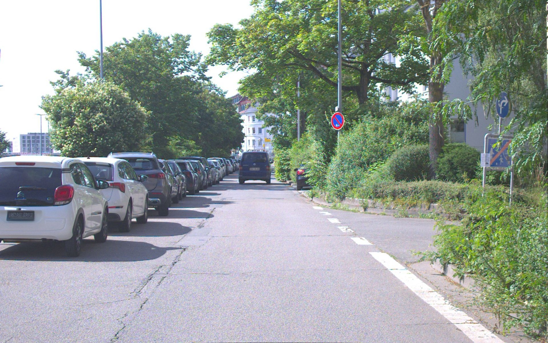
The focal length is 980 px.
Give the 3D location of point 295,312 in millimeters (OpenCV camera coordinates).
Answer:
(233, 1414, 9650)

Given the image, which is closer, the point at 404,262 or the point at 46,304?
the point at 46,304

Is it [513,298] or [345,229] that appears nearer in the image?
[513,298]

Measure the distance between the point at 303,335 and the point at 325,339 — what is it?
233mm

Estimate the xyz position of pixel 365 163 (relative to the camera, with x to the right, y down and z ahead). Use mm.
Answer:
(2931, -130, 30850)

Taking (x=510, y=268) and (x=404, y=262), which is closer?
(x=510, y=268)

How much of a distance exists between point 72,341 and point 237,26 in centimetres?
3041

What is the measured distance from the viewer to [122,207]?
18799 mm

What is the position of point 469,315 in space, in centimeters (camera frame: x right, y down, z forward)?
(192, 142, 949)

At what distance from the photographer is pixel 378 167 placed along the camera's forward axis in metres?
30.5

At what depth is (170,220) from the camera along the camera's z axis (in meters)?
23.0

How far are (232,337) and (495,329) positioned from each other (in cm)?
236

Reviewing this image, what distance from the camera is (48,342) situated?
803 cm

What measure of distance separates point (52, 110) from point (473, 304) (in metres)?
25.7

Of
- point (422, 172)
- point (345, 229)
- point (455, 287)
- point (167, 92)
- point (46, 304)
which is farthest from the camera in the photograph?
point (167, 92)

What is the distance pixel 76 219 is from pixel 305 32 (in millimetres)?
26102

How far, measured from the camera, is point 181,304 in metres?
10.1

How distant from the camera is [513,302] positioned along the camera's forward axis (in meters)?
8.26

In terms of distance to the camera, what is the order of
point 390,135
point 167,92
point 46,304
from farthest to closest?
point 167,92
point 390,135
point 46,304

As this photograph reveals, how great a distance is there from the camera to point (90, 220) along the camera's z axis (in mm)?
14877

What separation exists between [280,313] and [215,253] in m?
6.15

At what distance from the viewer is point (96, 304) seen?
1000 centimetres

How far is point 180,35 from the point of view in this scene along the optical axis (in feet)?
171
